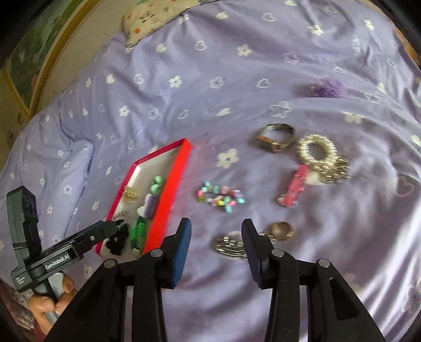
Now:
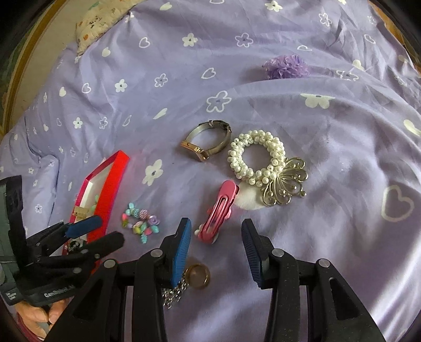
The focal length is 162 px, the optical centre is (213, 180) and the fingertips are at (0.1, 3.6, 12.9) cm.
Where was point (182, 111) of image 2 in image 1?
[248, 112]
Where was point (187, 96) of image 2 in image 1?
[247, 101]
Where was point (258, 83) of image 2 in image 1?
[310, 99]
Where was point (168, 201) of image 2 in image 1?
[250, 179]
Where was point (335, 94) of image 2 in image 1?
[365, 114]
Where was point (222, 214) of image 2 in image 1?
[298, 187]
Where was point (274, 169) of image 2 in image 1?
[330, 161]
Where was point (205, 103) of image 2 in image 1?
[269, 109]
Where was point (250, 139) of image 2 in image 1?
[311, 139]
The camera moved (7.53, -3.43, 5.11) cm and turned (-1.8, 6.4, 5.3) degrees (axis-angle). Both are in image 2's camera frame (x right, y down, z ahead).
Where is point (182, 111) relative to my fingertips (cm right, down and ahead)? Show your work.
Same point in image 1: (248, 112)
Lens distortion: too large to triangulate
Depth ≈ 25.9 cm
Right of the camera ≈ -5.4 cm
Down from the camera ≈ -11.9 cm
Offset = (right, down, depth) − fingertips = (-5.4, -11.9, 25.9) − (0.1, 3.6, 12.9) = (-5.5, -15.5, 13.0) cm
Between the fingers? no
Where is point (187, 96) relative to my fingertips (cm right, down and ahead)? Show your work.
Same point in image 1: (247, 101)
Lens distortion: too large to triangulate
Depth ≈ 28.3 cm
Right of the camera ≈ -5.0 cm
Down from the camera ≈ -16.3 cm
Offset = (right, down, depth) − fingertips = (-5.0, -16.3, 28.3) − (0.1, 3.6, 12.9) = (-5.1, -19.9, 15.4) cm
Between the fingers? no
